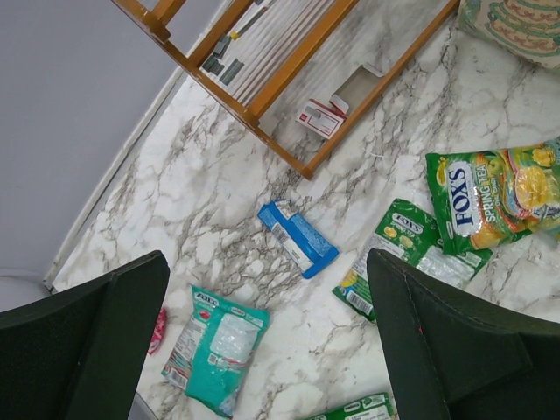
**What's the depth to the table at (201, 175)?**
60.2 cm.

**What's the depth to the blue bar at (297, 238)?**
49.6 cm.

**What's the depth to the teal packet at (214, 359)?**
48.5 cm.

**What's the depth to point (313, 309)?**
48.9 cm.

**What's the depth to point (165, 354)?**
55.7 cm.

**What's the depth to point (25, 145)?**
55.3 cm.

